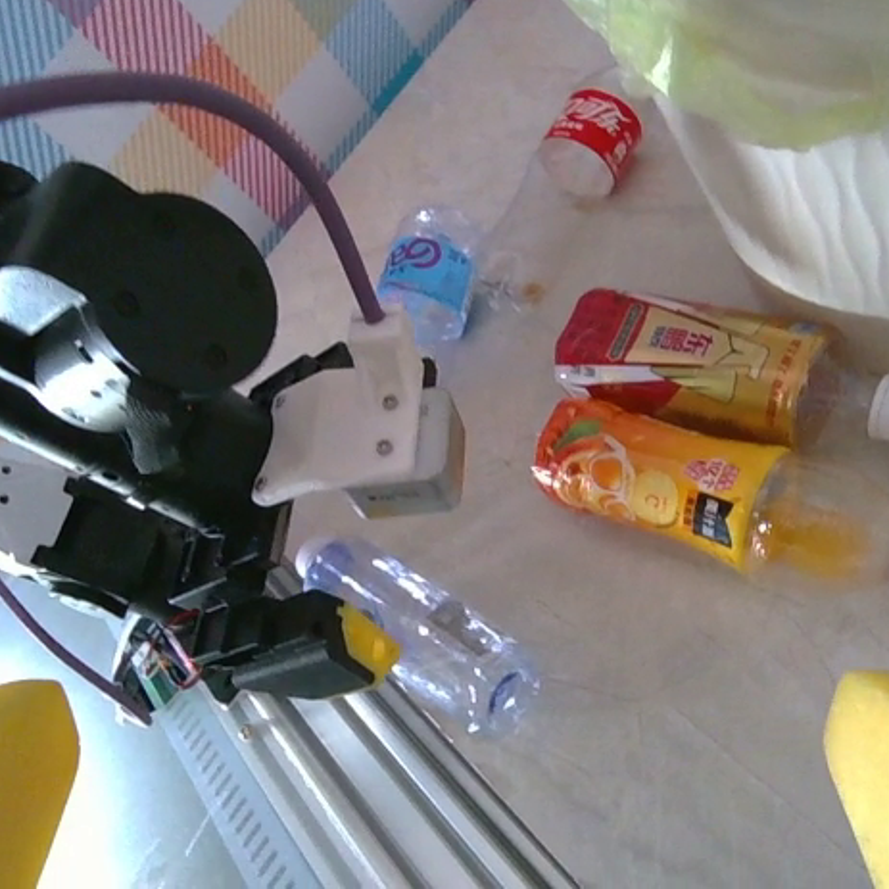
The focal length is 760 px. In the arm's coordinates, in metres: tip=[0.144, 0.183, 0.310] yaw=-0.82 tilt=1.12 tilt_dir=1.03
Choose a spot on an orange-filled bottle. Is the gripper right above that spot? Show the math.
Orange-filled bottle: at (793, 519)
Where the gripper would land: (811, 865)
Offset right in the picture ~ 0.032 m, after correcting for the viewing angle (in raw pixels, the point is left of the landing spot)
Offset up in the picture ~ 0.136 m
Picture right, in the arm's axes = (cos(yaw), sin(yaw)) = (cos(-0.82), sin(-0.82)) = (0.682, -0.731)
Picture up, in the arm's axes = (-sin(yaw), cos(yaw)) = (0.731, 0.682)
Move = offset right * picture right + offset up * picture up = 0.032 * (0.682, -0.731) + 0.136 * (0.731, 0.682) = (0.121, 0.069) m
Target = tip + move = (0.144, 0.183) + (0.121, 0.069) = (0.265, 0.252) m
Distance to move = sqrt(0.121**2 + 0.069**2) = 0.139 m
Lined up (within 0.02 m)? 0.139 >= 0.02, so no
